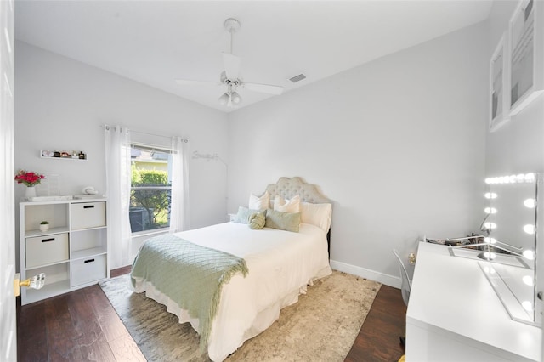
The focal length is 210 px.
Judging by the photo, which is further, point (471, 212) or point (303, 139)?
point (303, 139)

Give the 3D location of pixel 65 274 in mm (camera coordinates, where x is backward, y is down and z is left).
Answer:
(-2719, 1219, 2674)

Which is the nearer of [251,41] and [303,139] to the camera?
[251,41]

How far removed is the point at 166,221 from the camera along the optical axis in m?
3.87

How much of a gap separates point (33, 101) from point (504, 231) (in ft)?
14.9

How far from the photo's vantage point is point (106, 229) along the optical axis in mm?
2799

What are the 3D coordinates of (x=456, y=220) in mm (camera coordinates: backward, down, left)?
(-2279, 430, -2002)

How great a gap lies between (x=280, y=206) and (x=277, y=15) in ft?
7.78

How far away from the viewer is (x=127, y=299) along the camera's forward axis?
235 centimetres

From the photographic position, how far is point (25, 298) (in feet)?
7.38

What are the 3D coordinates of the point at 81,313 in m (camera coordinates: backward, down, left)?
(-2.13, 1.34, 1.94)

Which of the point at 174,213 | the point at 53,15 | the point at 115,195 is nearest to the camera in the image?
the point at 53,15

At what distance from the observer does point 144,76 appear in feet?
10.4

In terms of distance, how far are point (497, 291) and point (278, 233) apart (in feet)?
6.48

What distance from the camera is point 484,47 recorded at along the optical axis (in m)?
2.12

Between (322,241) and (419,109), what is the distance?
2.03 metres

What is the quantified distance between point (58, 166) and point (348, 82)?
13.3 ft

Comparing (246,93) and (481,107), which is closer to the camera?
(481,107)

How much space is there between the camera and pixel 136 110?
3359mm

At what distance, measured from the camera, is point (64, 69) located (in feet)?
8.88

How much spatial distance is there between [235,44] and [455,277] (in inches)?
115

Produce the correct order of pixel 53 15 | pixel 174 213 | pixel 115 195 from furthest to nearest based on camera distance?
1. pixel 174 213
2. pixel 115 195
3. pixel 53 15

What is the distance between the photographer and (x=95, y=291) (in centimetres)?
252
